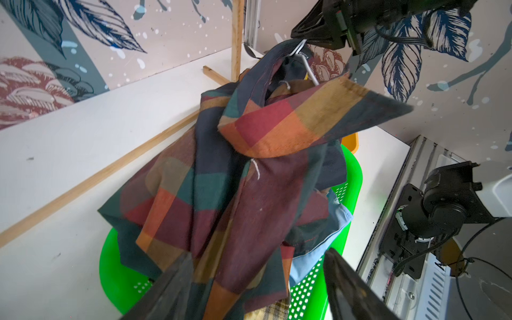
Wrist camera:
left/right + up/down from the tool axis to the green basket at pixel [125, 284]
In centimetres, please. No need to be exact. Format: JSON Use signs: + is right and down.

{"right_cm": -15, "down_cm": 13}

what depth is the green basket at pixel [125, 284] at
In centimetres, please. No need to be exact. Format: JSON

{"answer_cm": 20}

